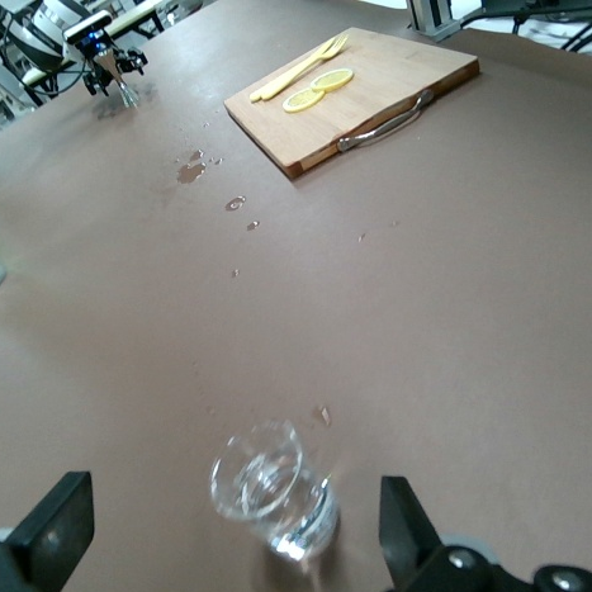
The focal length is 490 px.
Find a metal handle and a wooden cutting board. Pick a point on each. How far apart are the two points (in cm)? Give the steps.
Metal handle: at (347, 142), depth ≈ 52.7 cm
Wooden cutting board: at (394, 69), depth ≈ 59.0 cm
Gap across the image ≈ 12.9 cm
Depth gap = 59.0 - 52.7 = 6.3 cm
Distance = √(gap across the image² + depth gap²) = √(12.9² + 6.3²) = 14.4 cm
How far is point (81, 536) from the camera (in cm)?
14.2
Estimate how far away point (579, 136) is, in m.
0.389
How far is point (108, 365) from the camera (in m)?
0.443
